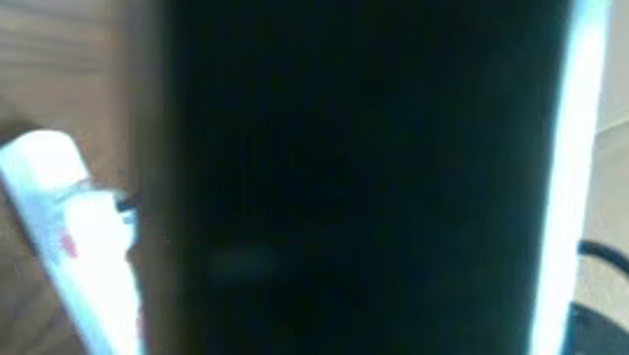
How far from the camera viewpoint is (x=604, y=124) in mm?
807

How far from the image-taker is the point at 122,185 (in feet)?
2.152

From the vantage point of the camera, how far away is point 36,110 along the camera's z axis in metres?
0.598

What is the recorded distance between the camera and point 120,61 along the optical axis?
730 millimetres

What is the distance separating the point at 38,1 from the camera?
658 mm

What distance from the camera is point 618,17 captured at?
781mm

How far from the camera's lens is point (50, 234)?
20.75 inches

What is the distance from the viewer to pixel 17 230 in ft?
1.741
